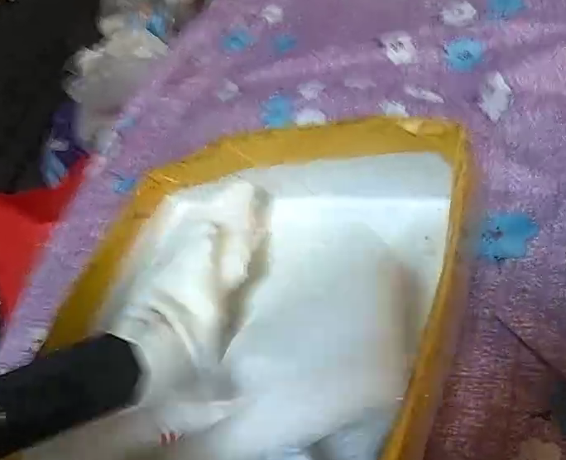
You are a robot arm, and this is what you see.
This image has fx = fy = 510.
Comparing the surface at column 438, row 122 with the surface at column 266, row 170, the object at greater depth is the surface at column 266, row 170.
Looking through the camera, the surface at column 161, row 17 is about 107.7 centimetres away.
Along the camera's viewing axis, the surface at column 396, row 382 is 14.2 centimetres out.
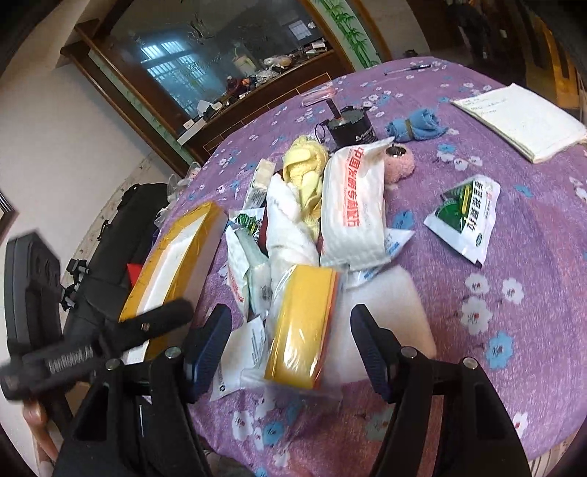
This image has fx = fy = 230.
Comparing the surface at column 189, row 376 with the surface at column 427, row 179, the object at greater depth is the surface at column 427, row 179.
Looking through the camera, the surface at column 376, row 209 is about 15.0 centimetres away.
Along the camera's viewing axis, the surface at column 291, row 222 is 18.8 centimetres out.
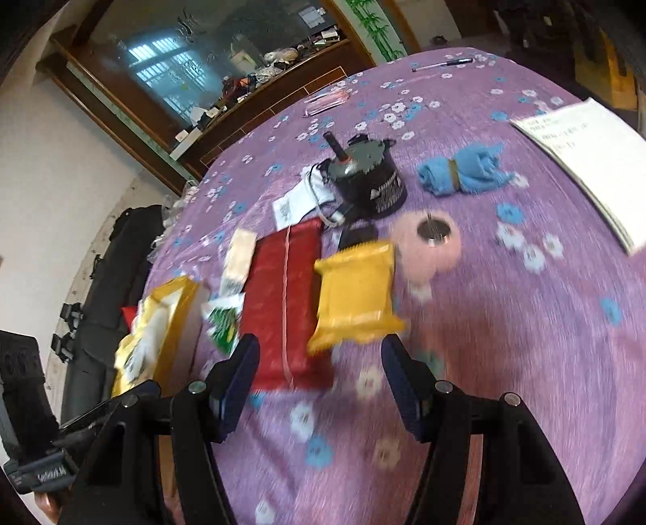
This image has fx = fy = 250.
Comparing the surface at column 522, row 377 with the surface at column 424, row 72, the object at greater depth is the surface at column 424, row 72.
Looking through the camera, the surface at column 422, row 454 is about 10.5 centimetres away.
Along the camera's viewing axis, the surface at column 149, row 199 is 147.9 centimetres out.
